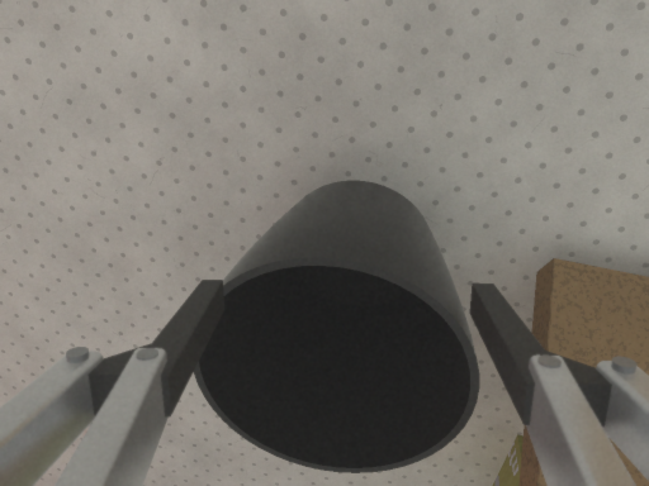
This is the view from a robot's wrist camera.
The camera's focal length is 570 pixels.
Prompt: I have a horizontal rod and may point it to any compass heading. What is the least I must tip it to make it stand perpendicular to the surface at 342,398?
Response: 9 deg

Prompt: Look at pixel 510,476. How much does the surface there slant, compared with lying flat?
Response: 90 deg

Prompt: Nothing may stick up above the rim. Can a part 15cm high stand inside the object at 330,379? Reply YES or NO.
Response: NO

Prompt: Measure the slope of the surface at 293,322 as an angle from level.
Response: 78 deg

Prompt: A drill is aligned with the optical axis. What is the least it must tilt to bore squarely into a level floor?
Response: 33 deg

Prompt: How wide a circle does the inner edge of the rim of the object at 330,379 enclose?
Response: 10cm

